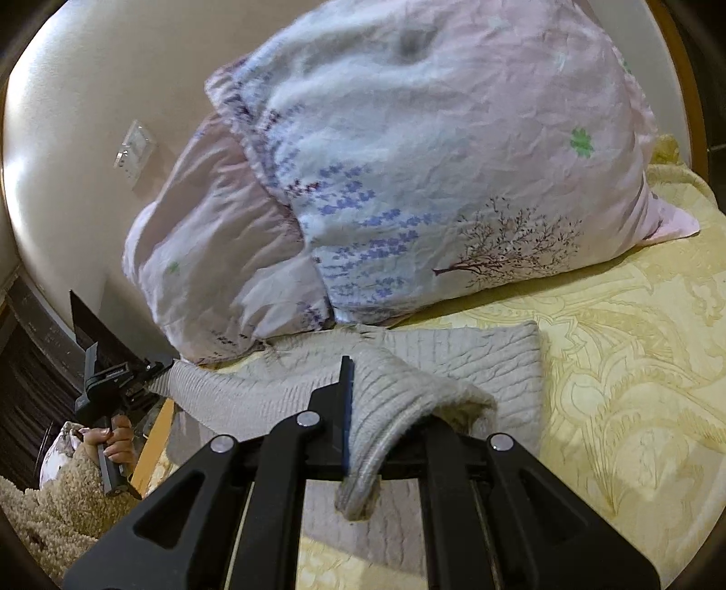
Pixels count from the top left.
[request] distance from the grey ribbed knit sweater @ x=490, y=363 to the point at x=215, y=100? In cm, please.
[reply] About 42.9 centimeters.
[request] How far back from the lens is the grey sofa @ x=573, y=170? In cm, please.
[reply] Grey sofa not visible.
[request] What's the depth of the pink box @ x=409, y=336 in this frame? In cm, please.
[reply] Can't see any pink box.
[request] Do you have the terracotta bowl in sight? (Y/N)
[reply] N.
